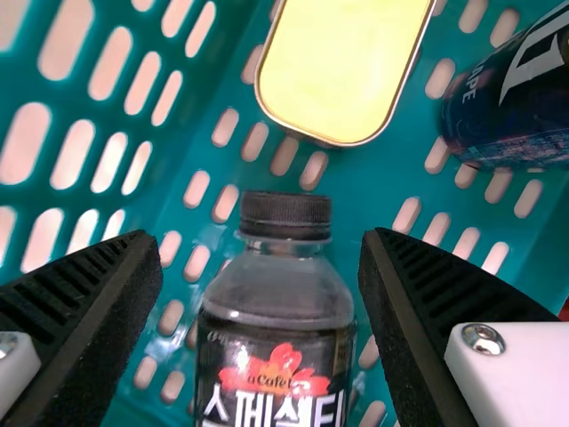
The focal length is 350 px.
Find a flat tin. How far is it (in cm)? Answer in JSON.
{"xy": [347, 67], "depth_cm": 13.5}
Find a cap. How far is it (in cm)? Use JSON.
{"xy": [284, 216], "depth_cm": 13.1}
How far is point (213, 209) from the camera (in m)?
0.19
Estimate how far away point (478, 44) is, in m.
0.18
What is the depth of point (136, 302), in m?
0.10
